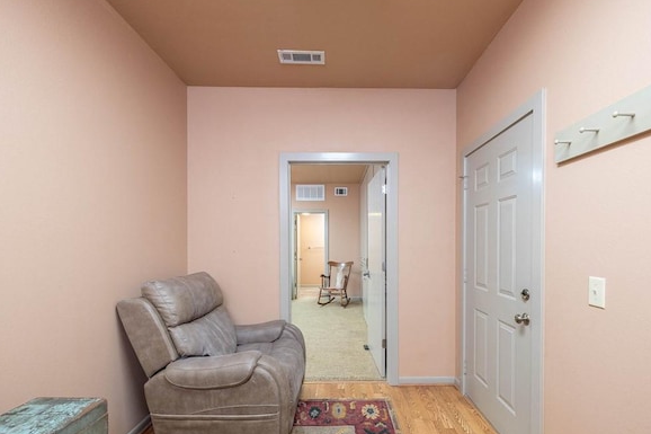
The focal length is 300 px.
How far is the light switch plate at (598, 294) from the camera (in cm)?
125.3
